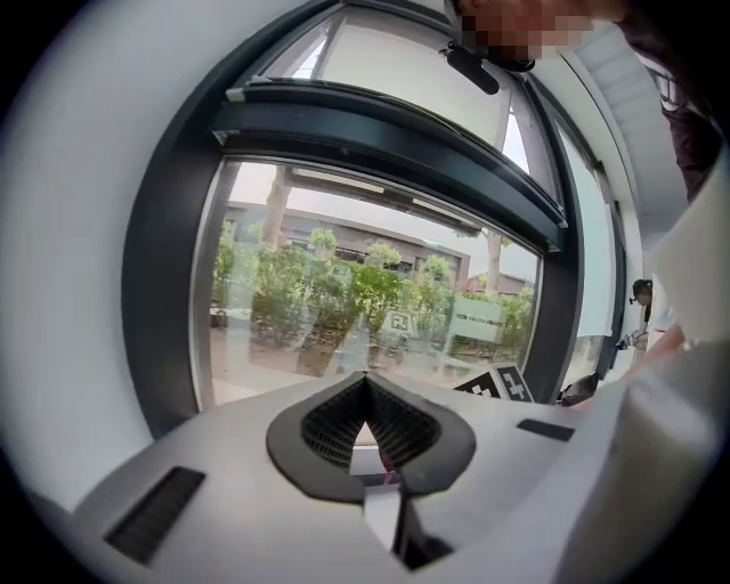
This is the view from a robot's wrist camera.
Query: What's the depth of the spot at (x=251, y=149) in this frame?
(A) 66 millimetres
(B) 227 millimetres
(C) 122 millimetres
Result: B
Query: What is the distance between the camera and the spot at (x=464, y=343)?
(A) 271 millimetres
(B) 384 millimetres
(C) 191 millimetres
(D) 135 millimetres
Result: B
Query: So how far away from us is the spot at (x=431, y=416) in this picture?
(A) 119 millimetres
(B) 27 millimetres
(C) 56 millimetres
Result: C
